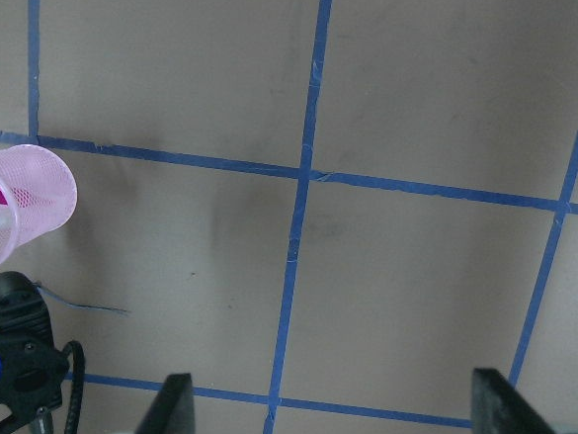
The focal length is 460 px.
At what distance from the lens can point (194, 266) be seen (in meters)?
0.441

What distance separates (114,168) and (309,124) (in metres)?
0.182

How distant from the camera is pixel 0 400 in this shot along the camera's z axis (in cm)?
28.3

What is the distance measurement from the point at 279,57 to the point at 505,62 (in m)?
0.192

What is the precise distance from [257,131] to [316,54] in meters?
0.083

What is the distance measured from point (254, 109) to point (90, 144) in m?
0.152

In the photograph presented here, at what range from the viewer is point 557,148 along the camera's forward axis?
398 mm

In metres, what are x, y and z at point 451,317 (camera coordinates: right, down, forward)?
(0.159, 0.099, 0.445)

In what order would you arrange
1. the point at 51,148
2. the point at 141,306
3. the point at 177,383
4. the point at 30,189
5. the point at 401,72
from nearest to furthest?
the point at 177,383
the point at 30,189
the point at 401,72
the point at 51,148
the point at 141,306

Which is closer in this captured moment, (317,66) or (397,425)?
(317,66)

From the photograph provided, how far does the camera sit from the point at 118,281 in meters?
0.448

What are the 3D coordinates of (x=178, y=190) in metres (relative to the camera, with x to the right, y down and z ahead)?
(-0.102, -0.025, 0.422)

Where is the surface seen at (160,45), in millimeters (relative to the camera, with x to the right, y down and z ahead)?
(-109, -146, 389)

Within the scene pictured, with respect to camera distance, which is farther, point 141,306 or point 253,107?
point 141,306

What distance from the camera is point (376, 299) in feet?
1.451

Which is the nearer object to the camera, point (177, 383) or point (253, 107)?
point (177, 383)

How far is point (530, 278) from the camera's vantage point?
0.431m

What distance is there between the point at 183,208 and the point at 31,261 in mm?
160

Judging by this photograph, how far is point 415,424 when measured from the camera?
1.567 feet

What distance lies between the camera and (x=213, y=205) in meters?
0.424

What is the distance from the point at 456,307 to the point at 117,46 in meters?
0.392

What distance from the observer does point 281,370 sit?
0.467m

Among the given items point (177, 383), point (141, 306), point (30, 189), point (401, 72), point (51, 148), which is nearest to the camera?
point (177, 383)
